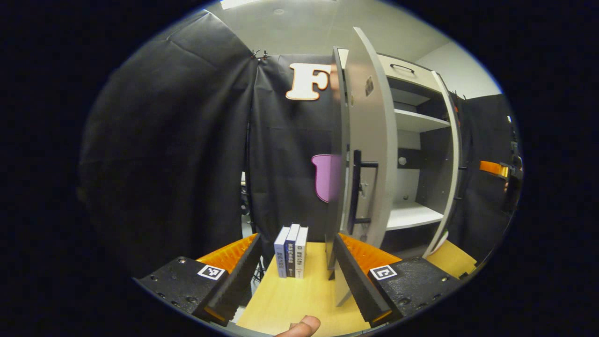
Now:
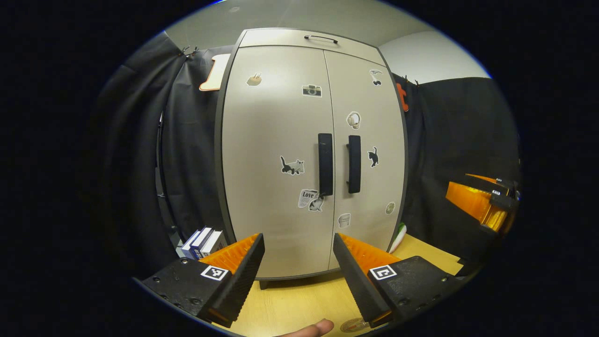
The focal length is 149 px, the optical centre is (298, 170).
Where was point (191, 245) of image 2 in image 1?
[286, 239]
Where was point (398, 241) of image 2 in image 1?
[439, 245]
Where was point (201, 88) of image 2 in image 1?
[288, 96]
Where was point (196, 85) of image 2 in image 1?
[279, 92]
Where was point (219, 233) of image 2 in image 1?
[306, 229]
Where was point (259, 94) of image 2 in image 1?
hidden
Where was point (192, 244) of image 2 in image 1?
[286, 239]
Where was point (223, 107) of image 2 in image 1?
[348, 128]
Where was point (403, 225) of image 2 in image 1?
[446, 232]
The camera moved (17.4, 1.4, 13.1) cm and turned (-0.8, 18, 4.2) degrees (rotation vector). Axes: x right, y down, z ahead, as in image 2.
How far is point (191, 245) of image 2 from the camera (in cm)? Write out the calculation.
Match in image 1: (286, 239)
Lens distortion: too large to triangulate
Estimated depth: about 33.8 cm
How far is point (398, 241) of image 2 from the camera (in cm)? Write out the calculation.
Match in image 1: (439, 245)
Lens distortion: too large to triangulate
Estimated depth: about 54.0 cm
